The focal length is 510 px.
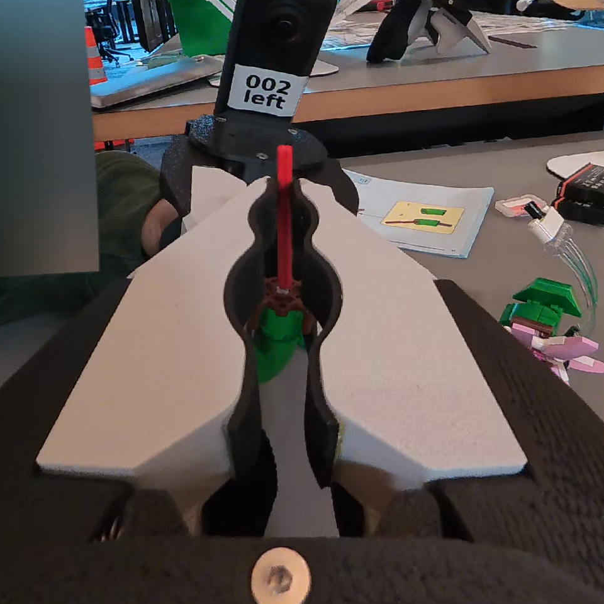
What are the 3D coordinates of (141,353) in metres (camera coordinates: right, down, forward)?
(-0.026, 0.007, 0.082)

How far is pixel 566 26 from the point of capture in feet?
2.64

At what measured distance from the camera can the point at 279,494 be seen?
232 millimetres

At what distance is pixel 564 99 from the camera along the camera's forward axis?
0.58m

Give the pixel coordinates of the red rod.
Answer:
[284,233]

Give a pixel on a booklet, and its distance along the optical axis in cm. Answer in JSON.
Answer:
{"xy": [420, 219], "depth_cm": 42.8}

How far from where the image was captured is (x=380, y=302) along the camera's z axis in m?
0.09

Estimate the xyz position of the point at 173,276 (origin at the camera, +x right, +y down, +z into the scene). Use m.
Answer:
(-0.025, -0.006, 0.096)

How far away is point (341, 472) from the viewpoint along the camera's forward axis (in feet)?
0.26

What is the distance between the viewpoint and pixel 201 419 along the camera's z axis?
7.2 centimetres

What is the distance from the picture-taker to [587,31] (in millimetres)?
749

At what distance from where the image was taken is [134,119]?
1.716 ft

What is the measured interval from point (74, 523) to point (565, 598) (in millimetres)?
52
